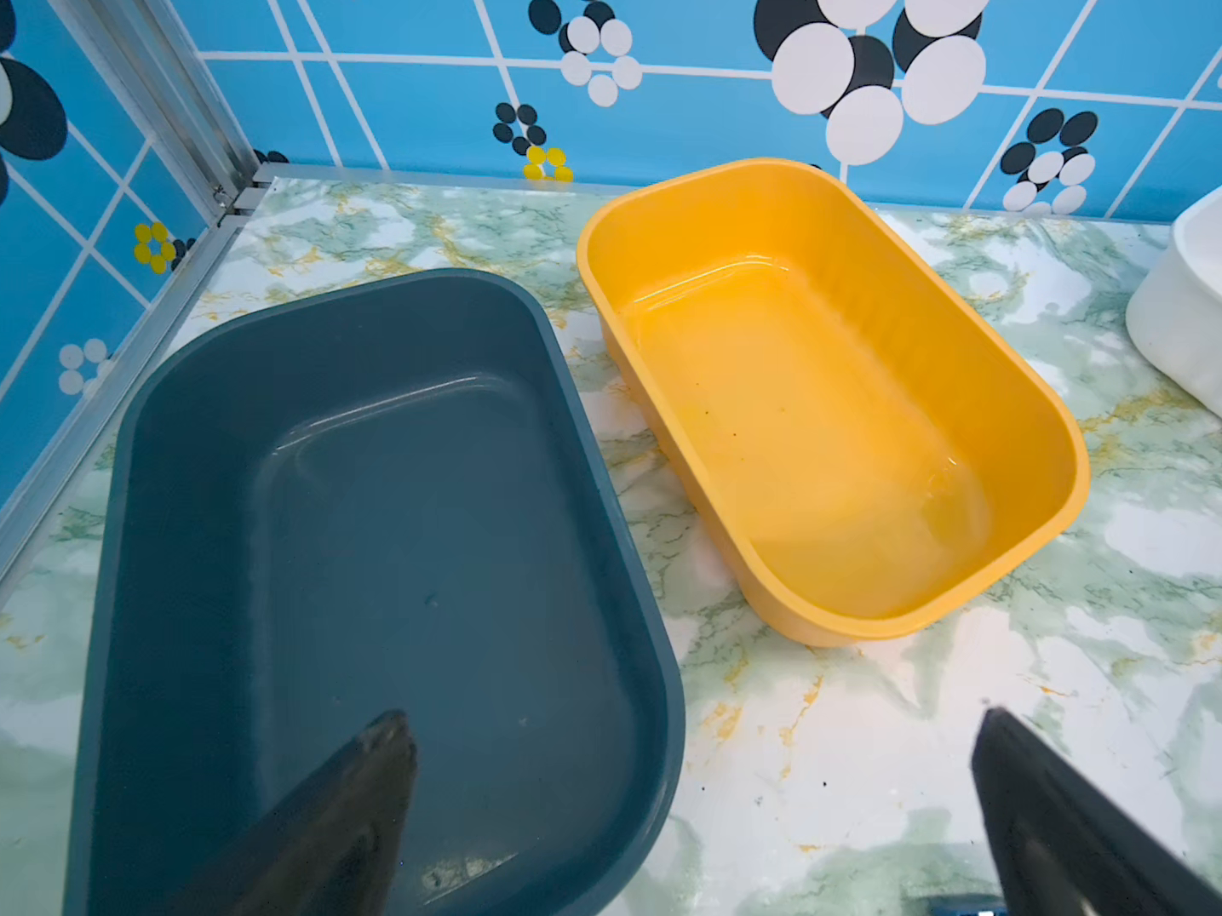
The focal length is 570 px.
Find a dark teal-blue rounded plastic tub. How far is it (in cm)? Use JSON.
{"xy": [368, 545], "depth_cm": 26.6}
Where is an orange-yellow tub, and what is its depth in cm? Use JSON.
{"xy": [879, 456], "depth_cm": 30.8}
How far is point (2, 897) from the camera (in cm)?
19.5
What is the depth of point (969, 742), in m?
0.237
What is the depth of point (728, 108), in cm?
41.3
